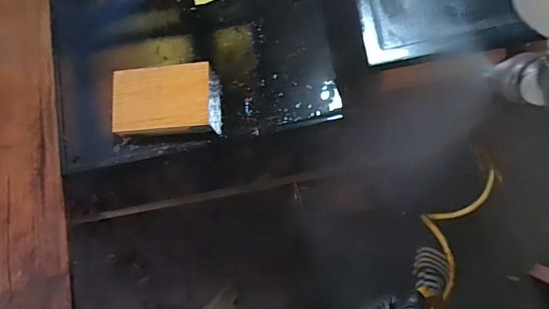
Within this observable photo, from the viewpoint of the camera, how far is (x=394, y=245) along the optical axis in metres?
1.429

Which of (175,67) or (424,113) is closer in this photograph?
(175,67)

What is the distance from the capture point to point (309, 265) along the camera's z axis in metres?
1.462

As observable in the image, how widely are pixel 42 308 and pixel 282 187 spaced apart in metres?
0.952

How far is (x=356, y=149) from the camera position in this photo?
1495 mm

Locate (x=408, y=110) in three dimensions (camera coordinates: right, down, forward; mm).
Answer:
(435, -143, 1456)

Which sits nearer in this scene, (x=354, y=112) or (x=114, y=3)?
(x=114, y=3)

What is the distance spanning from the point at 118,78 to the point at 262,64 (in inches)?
9.38

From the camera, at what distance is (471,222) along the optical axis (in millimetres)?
1442

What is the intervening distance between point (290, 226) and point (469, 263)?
1.939 feet

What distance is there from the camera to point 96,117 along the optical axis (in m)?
0.725

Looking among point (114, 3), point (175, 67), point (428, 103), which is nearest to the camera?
point (175, 67)

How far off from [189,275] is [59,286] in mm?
880

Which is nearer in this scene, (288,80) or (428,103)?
(288,80)

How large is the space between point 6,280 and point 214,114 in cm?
44.6

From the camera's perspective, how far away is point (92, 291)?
1399 millimetres

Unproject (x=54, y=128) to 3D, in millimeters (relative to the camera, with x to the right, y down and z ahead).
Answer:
(-397, -47, 742)

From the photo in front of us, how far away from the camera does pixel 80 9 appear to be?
783mm

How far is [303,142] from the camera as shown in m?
1.500

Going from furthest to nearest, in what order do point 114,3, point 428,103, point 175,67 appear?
point 428,103 > point 114,3 > point 175,67

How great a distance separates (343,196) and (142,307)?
80.3cm

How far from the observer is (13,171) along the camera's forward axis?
28.55 inches

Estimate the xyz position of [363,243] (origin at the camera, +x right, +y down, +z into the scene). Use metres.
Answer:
(0.296, 0.298, 1.452)
